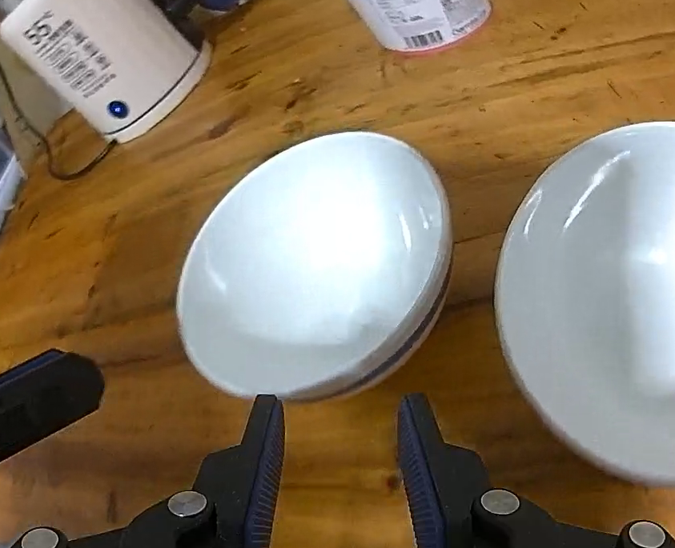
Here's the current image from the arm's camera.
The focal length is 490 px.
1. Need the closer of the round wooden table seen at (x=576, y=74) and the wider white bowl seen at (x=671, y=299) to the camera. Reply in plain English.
Weighing the round wooden table seen at (x=576, y=74) against the wider white bowl seen at (x=671, y=299) for camera distance, the nearer is the wider white bowl.
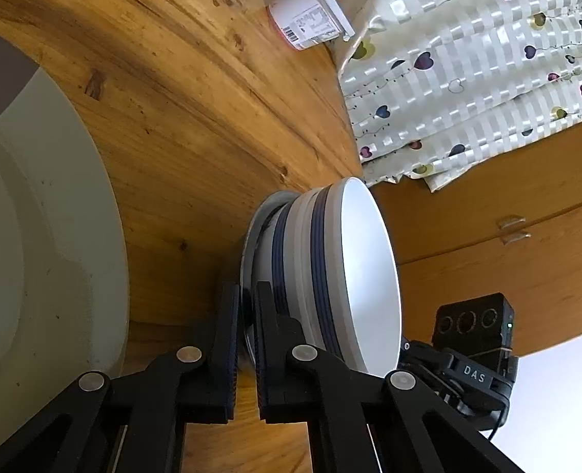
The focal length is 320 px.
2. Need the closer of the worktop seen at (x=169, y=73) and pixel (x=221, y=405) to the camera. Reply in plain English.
Weighing the worktop seen at (x=169, y=73) against pixel (x=221, y=405) for camera distance, the nearer is pixel (x=221, y=405).
